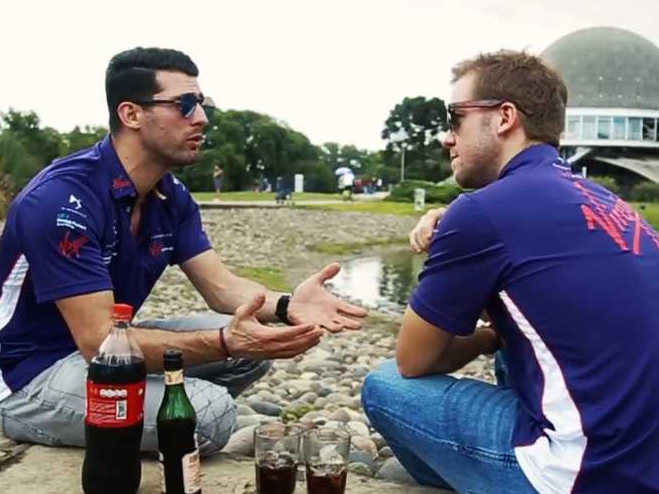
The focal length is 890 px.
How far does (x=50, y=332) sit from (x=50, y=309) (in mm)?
89

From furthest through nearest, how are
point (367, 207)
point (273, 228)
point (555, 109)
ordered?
point (367, 207), point (273, 228), point (555, 109)

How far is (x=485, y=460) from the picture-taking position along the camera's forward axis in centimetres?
245

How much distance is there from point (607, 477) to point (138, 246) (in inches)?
73.9

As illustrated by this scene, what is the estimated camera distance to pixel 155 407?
116 inches

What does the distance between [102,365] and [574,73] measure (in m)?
75.4

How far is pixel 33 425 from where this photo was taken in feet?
10.4

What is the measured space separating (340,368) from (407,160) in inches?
2245

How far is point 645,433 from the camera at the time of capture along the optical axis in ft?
7.00

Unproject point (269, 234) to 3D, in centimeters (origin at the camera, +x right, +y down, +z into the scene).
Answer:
(-147, -31, 2185)

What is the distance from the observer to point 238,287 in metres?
3.80

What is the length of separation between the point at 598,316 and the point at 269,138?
6324 cm

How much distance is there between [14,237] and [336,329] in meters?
1.13

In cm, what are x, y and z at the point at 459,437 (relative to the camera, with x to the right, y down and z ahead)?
(37, 54, 251)

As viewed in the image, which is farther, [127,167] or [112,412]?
[127,167]

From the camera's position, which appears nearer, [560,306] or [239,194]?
[560,306]

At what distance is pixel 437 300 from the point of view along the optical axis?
7.78 feet

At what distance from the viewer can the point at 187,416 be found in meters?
2.63

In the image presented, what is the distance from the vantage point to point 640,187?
187 feet

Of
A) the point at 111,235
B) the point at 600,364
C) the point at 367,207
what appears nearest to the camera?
the point at 600,364

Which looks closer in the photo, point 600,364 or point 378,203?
point 600,364

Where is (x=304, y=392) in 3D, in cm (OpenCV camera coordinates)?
(-17, 97, 590)

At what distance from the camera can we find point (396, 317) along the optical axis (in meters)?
11.3
